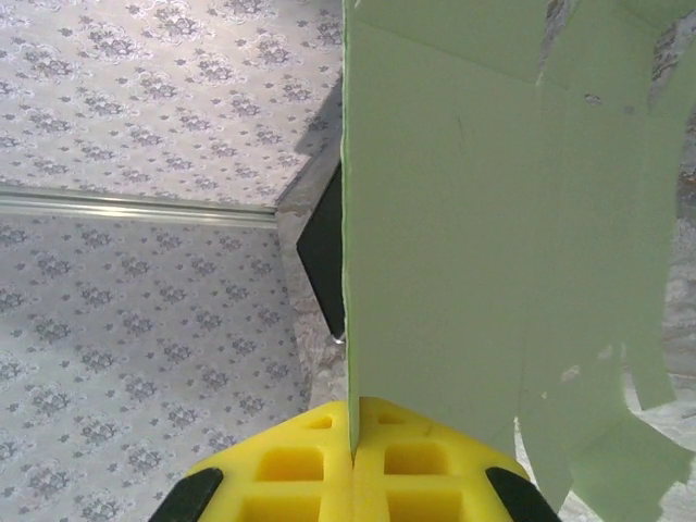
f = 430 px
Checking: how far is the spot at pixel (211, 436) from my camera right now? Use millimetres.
Approximately 765 millimetres
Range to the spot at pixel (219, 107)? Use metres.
Approximately 0.666 metres
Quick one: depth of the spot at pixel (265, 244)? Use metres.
Approximately 0.989 metres
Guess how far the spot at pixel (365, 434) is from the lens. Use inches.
Approximately 2.9 inches
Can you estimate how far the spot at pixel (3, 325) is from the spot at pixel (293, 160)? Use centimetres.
Approximately 56.1 centimetres
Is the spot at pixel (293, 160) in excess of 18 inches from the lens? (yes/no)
Yes
